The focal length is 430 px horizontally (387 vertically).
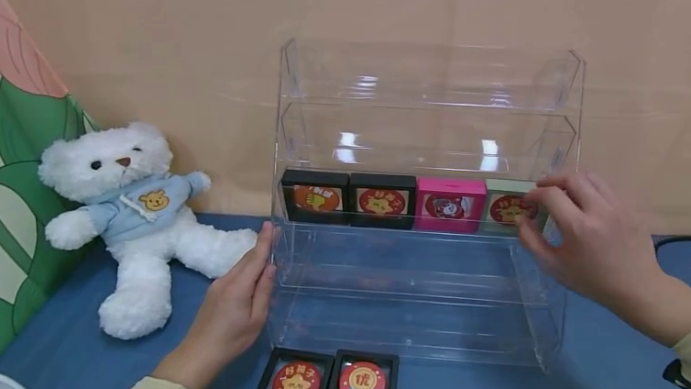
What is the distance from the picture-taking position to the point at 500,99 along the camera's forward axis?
0.522 m

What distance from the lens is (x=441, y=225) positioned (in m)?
0.490

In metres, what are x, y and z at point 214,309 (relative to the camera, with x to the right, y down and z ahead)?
(-0.121, 0.118, 0.427)

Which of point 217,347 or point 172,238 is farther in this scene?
point 172,238

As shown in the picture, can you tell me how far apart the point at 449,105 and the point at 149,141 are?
1.348 feet

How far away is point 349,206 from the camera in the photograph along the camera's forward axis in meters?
0.468

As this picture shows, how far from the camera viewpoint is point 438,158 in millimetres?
591

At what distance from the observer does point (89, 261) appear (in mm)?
661

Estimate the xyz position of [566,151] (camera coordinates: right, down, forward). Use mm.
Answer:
(235, -50, 444)

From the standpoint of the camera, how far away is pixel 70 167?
57.5 centimetres

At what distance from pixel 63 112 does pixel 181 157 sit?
0.164 m

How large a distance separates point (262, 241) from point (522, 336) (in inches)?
13.17

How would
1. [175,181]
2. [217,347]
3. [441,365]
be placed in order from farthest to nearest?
[175,181], [441,365], [217,347]

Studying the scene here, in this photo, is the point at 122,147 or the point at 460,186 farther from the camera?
the point at 122,147

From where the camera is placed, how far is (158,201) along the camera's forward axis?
0.607 meters

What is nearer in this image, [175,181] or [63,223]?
[63,223]

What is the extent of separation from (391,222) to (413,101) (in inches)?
7.02

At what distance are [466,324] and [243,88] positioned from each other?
0.441 meters

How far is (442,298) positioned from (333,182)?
246mm

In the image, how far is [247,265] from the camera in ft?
1.452

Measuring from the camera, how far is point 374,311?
1.831ft

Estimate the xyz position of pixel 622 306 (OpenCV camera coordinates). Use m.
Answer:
(0.212, 0.095, 0.324)

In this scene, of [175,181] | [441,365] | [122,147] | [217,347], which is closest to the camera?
[217,347]
